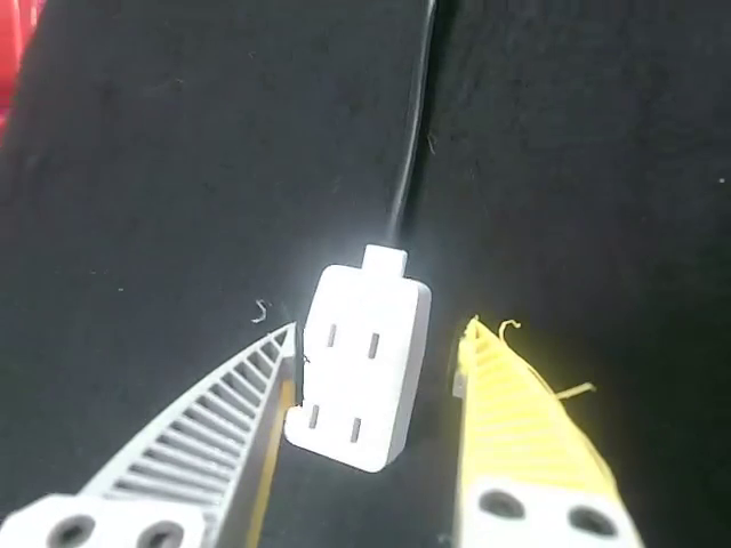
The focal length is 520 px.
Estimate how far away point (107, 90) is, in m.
0.192
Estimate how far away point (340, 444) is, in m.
0.125
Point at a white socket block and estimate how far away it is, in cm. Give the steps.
Pixel: (360, 365)
Endpoints: (339, 462), (383, 247)
Span in the image = √((383 - 339)² + (462 - 247)²) = 219 px
Physical span ≈ 5.6 cm
Distance = focal length × physical span / span in the image = 520 × 5.6 / 219 = 13.3 cm
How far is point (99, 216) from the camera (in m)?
0.192
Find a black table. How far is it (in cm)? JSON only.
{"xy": [138, 171], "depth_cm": 18.5}
